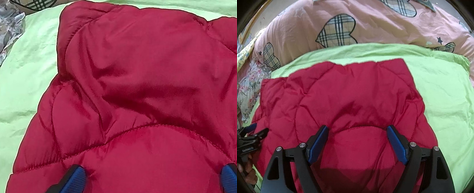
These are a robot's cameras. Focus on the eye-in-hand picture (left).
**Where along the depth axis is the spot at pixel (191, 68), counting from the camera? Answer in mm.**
approximately 117 millimeters

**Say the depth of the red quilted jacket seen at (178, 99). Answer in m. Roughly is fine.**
approximately 0.12 meters

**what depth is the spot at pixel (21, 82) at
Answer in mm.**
approximately 305 millimeters

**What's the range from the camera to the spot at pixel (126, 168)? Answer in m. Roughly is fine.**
approximately 0.11 meters

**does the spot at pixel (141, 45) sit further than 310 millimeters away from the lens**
no

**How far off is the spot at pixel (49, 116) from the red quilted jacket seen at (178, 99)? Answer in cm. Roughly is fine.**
approximately 10 centimeters

